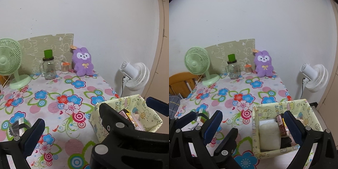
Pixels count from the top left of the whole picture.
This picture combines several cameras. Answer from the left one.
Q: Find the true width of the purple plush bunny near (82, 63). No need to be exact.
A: 13 centimetres
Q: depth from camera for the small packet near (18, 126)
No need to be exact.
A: 22 centimetres
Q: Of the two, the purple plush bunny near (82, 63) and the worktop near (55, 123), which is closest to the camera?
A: the worktop
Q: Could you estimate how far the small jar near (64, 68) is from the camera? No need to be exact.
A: 60 centimetres
